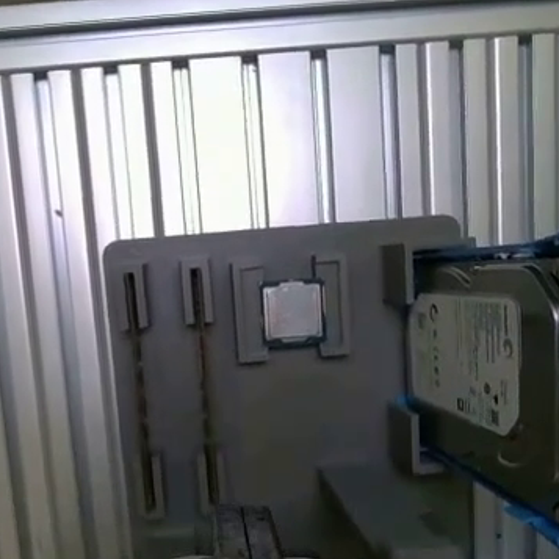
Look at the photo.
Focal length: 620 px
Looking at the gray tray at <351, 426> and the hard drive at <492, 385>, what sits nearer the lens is the hard drive.
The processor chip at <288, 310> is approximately 3.4 centimeters in width.
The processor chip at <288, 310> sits 34.7 centimeters from the camera.
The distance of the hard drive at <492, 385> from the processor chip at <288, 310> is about 11.8 centimeters.
